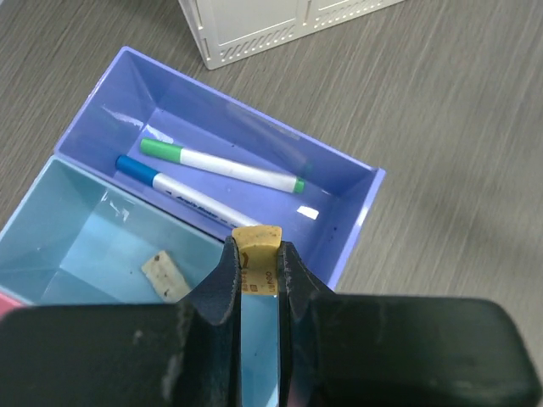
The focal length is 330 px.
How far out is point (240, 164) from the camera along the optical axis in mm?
243

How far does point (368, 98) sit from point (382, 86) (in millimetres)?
16

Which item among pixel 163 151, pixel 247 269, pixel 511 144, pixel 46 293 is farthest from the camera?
pixel 511 144

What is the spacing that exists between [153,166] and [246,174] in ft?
0.231

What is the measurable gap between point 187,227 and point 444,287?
19.8 cm

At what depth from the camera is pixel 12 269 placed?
188 mm

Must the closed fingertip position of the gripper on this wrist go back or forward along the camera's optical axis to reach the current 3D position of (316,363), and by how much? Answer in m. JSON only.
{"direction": "back", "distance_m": 0.113}

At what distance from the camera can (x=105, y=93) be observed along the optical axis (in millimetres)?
192

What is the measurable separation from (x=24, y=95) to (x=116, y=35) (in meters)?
0.086

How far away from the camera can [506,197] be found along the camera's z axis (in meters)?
0.264

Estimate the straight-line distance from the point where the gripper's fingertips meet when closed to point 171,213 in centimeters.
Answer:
5.8

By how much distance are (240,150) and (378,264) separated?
13.6cm

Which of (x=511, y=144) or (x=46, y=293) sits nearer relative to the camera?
(x=46, y=293)

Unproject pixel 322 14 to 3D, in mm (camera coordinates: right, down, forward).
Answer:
(39, -148, 256)

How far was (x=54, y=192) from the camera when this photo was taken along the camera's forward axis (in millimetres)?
192

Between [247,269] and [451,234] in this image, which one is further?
[451,234]

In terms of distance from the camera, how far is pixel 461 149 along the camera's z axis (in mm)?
267

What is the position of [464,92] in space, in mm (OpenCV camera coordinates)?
(160, -94, 274)

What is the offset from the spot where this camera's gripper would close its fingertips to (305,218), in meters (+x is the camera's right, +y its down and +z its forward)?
(0.028, -0.009, 0.100)

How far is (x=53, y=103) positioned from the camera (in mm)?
257

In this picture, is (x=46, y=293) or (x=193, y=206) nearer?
(x=46, y=293)

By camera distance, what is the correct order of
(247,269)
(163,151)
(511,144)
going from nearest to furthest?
(247,269)
(163,151)
(511,144)

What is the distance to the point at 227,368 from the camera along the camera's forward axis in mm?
59

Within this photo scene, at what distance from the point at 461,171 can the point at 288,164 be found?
0.142 meters

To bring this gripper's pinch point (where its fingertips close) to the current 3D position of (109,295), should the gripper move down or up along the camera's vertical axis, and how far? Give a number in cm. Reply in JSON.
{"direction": "down", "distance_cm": 4.6}

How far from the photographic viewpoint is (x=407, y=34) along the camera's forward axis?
0.915 feet

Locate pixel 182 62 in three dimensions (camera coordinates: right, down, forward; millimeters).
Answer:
(-72, -115, 266)
